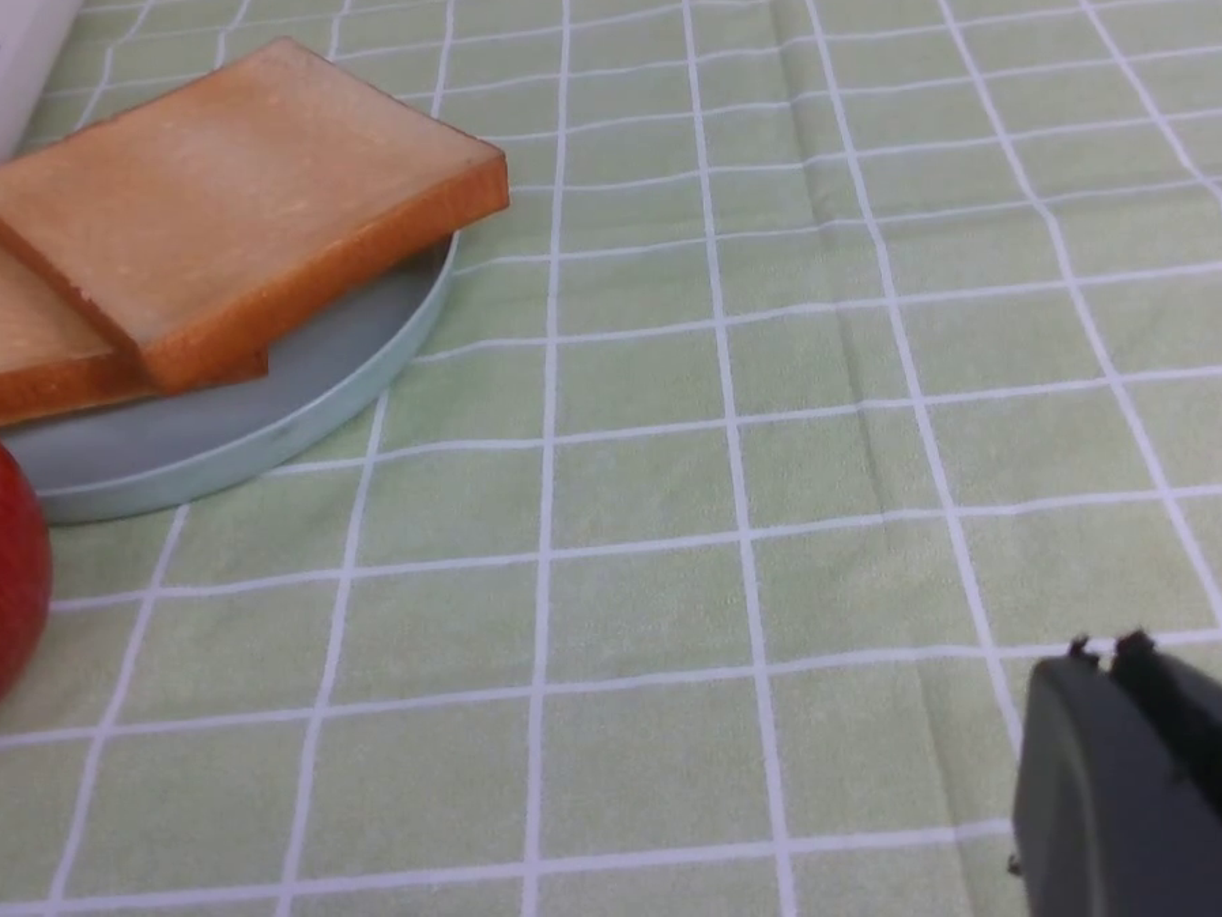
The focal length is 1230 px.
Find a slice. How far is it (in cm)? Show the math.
Location: (241, 197)
Opposite edges: (58, 291), (438, 122)
Apparent size = sqrt((438 - 58)^2 + (291 - 122)^2) = 416 px
Real size: about 11.8 cm
Depth = focal length * real size / apparent size = 1230 * 11.8 / 416 = 34.9 cm
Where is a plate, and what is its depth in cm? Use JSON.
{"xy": [125, 459], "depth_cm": 33.6}
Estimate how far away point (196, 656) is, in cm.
28.7
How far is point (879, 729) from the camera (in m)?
0.25
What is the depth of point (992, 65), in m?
0.42
